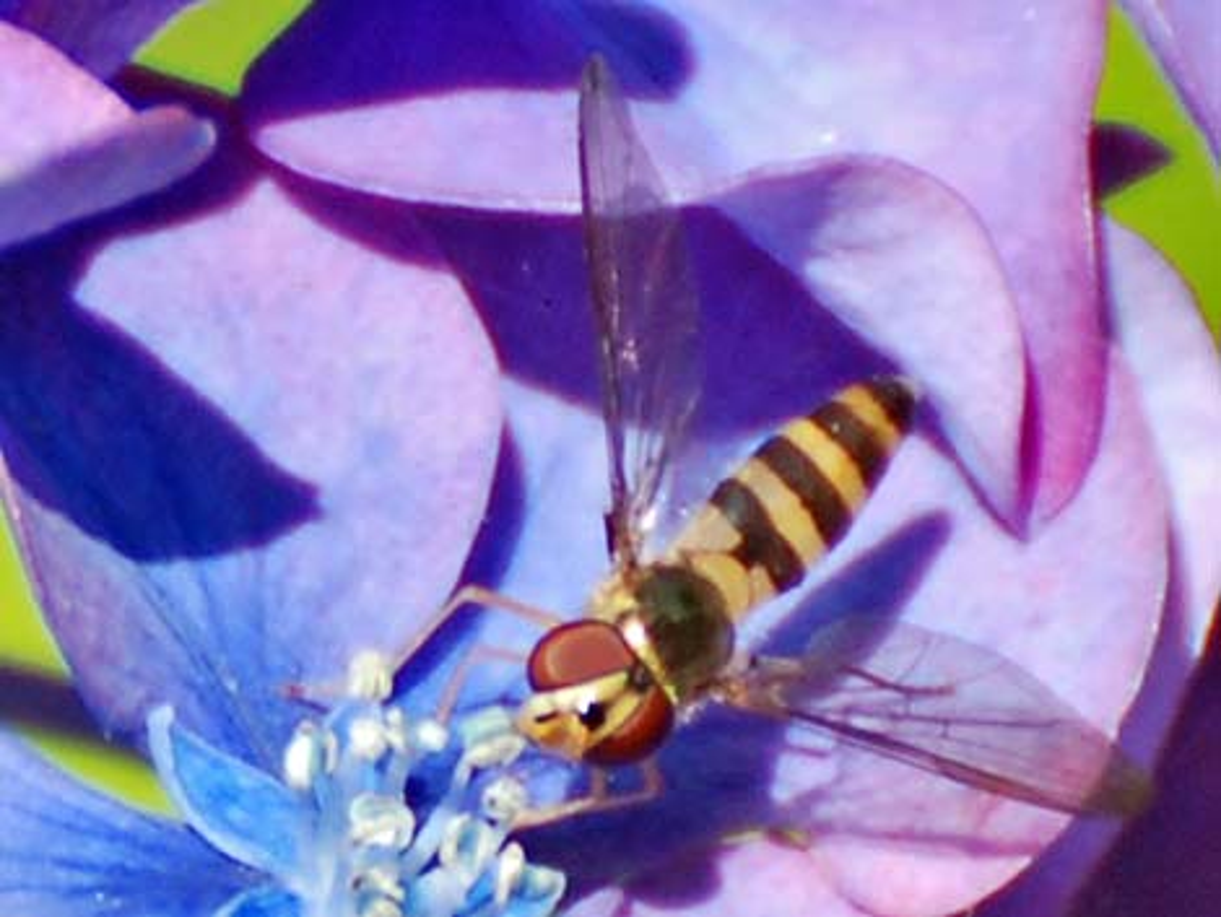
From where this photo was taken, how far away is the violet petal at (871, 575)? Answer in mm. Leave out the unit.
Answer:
99
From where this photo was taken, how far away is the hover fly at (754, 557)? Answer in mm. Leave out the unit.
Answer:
100
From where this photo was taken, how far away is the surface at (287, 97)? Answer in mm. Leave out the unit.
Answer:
94
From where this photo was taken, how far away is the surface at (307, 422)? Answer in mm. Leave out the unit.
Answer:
96
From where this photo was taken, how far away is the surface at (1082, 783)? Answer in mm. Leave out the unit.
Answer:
92
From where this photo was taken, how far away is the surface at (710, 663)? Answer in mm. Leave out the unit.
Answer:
99
